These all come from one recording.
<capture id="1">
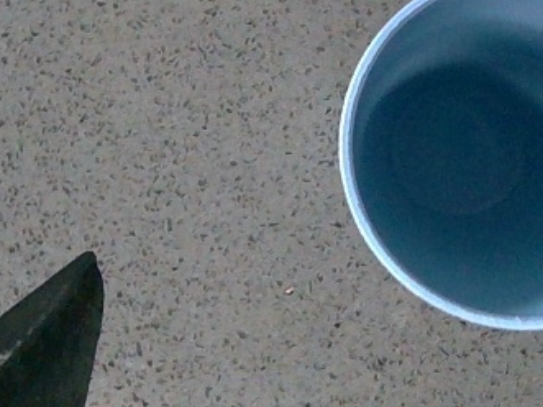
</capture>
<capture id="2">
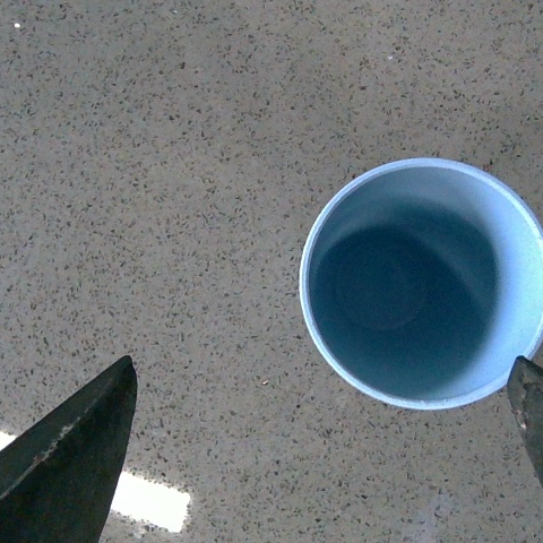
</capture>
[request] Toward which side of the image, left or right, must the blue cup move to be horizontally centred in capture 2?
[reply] Left
